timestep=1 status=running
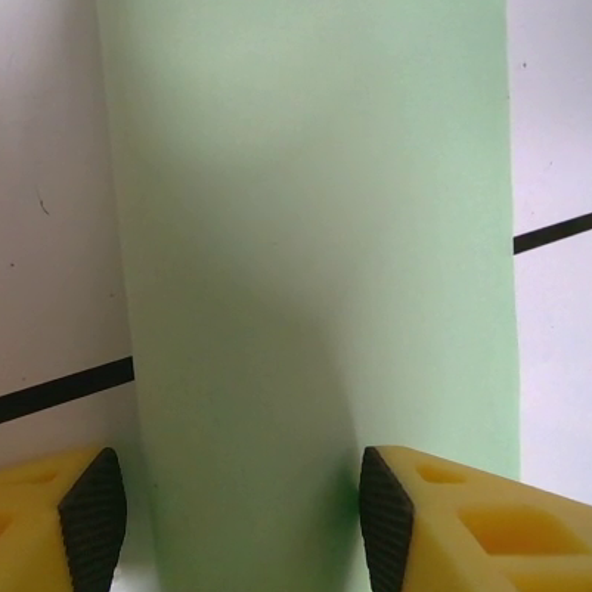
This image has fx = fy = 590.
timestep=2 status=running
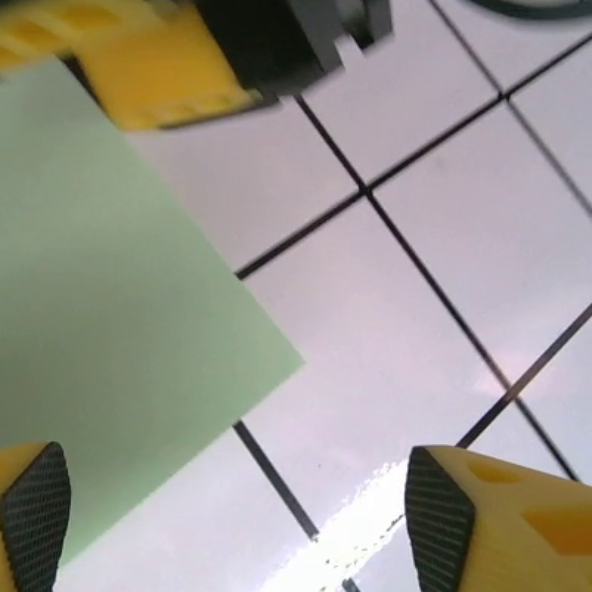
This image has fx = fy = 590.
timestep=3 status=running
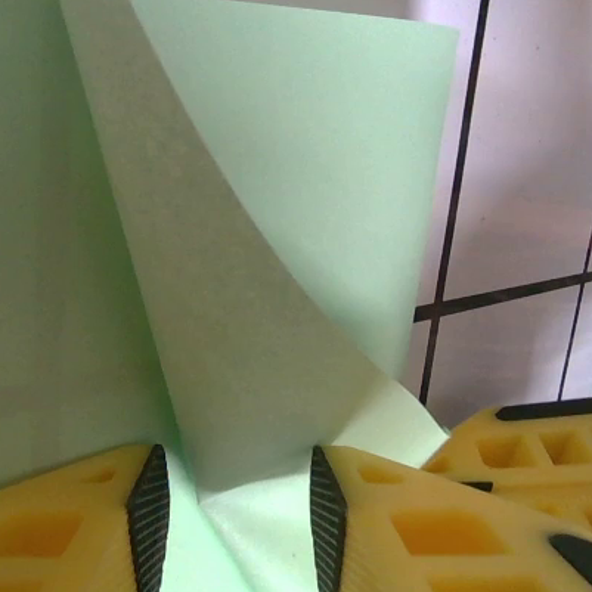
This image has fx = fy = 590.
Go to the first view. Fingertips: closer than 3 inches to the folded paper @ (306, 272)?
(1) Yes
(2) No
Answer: (1) Yes
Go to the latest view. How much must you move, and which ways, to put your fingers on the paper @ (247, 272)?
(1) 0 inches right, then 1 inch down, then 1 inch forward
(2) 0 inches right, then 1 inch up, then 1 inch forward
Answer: (2) 0 inches right, then 1 inch up, then 1 inch forward
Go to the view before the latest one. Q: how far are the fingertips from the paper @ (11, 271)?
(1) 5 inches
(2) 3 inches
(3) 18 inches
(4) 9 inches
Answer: (1) 5 inches
